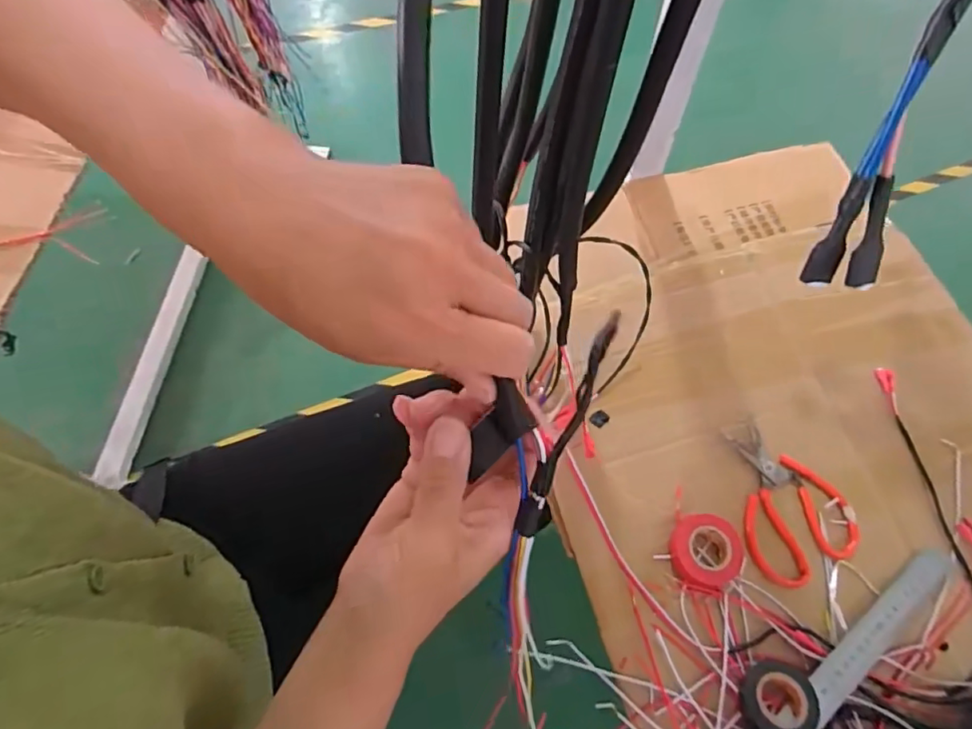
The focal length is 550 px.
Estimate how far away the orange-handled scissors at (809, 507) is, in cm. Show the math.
Edges: (724, 434), (810, 579)
True span across the view ≈ 15.7 cm
Apparent span = √((810 - 724)² + (579 - 434)²) = 169 px
Depth = focal length × true span / apparent span = 550 × 15.7 / 169 = 51.1 cm
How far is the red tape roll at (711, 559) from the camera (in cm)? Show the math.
Edges: (706, 513), (706, 593)
True span across the view ≈ 7.0 cm
Apparent span = 593 - 513 = 80 px
Depth = focal length × true span / apparent span = 550 × 7.0 / 80 = 48.1 cm
